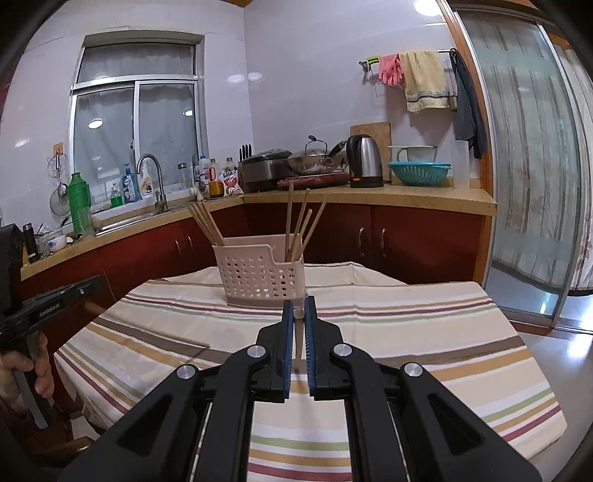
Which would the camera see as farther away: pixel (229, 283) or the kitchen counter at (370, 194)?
the kitchen counter at (370, 194)
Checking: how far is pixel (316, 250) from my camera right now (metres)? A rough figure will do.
0.95 m
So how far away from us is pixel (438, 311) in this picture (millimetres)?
378 mm
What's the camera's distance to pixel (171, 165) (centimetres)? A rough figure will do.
147 cm
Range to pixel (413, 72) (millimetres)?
756 mm
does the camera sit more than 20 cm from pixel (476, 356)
yep
